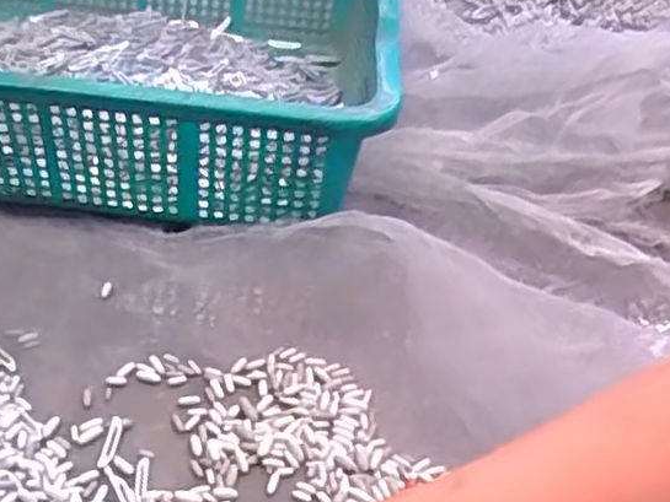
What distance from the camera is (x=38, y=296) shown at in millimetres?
552

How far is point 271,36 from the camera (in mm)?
867

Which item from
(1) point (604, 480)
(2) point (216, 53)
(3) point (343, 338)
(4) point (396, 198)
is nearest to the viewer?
(1) point (604, 480)

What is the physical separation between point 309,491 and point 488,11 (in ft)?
2.203

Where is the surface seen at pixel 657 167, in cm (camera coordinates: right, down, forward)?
(25.1, -6.5, 69.3)

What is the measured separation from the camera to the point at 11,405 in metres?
0.466

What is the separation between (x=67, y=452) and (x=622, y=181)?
47.1cm

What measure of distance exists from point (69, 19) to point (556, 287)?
54.8 centimetres

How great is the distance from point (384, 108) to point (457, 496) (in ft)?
1.018

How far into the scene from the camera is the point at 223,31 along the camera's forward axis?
2.785 ft

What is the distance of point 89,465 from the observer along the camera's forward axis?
1.473ft

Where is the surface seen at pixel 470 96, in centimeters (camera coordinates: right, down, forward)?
(12.0, -13.9, 77.8)

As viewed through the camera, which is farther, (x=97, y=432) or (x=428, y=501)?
(x=97, y=432)

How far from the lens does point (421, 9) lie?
943 mm

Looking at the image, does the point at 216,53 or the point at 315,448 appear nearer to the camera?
the point at 315,448

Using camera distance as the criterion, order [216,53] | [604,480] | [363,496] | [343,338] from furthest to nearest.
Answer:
[216,53]
[343,338]
[363,496]
[604,480]

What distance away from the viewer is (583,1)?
98.3cm

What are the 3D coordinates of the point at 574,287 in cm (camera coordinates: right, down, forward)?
(16.6, 2.7, 60.6)

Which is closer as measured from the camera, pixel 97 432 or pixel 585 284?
pixel 97 432

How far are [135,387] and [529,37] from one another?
1.933 feet

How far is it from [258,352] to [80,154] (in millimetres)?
198

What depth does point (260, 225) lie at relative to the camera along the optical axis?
0.598 meters

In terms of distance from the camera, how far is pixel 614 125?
0.686 meters
